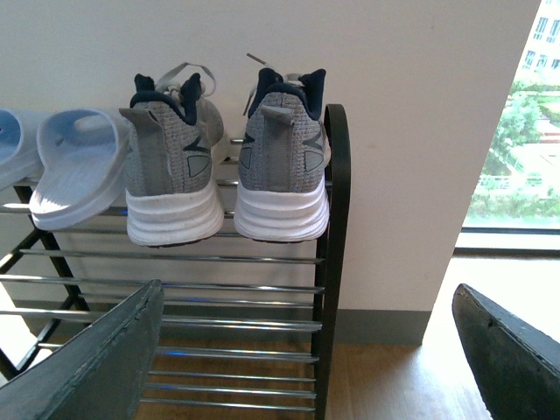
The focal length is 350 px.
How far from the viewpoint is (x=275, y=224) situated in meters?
0.28

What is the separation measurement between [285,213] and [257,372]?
0.55m

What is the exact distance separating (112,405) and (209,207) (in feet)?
0.75

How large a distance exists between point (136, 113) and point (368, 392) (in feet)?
2.24

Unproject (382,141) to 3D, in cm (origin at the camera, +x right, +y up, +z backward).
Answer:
(14.7, 10.4, -49.8)

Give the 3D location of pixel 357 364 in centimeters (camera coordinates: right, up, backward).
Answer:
(16.6, -32.3, -74.4)

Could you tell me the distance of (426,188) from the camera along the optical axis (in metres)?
0.54

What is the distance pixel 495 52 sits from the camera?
0.43 m

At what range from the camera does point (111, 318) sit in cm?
7.9

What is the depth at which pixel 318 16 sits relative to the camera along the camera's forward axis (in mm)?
411

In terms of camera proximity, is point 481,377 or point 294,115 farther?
point 294,115

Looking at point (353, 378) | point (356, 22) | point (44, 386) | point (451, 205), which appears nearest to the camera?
point (44, 386)

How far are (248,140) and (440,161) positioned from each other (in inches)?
14.28

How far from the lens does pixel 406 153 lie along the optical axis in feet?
1.67

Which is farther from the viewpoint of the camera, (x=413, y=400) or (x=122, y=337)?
(x=413, y=400)

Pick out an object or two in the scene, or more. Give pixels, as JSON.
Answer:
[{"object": "shoe rack", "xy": [332, 227]}]

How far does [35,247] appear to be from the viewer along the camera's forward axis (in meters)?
0.61

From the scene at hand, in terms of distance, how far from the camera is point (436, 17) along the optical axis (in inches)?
16.05
